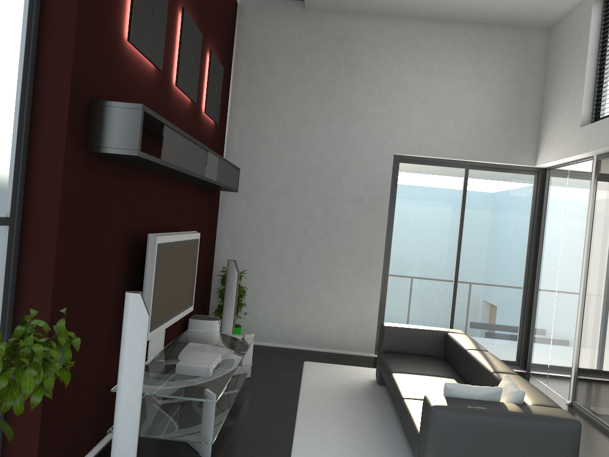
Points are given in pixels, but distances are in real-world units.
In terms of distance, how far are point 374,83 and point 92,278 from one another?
4.84 m

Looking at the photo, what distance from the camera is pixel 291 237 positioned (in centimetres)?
702

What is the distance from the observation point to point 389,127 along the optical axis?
696 centimetres

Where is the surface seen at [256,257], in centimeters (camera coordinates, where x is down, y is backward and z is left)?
(39, -704, 64)

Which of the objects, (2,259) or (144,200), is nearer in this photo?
(2,259)

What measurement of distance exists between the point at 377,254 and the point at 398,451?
3.26m

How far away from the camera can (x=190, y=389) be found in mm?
3758

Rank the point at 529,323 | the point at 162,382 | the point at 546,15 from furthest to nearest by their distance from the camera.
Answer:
1. the point at 529,323
2. the point at 546,15
3. the point at 162,382

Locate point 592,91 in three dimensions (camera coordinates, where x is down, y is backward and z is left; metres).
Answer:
(-1.49, -5.75, -3.14)

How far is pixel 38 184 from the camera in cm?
281

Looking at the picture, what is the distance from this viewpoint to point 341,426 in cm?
443

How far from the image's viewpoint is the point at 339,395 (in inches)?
206

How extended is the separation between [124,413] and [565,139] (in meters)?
5.46

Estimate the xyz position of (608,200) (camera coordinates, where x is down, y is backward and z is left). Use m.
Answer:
(-0.29, -5.33, -3.07)

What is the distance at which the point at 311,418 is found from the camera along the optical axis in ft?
14.9

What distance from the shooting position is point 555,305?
20.7 ft

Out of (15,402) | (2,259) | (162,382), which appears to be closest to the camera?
(15,402)

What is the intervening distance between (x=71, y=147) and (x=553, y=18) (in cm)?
610

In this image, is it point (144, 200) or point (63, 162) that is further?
point (144, 200)

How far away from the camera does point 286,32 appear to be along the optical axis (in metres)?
7.00

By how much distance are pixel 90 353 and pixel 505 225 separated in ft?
18.1

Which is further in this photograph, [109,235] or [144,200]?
[144,200]

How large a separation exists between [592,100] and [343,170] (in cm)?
297
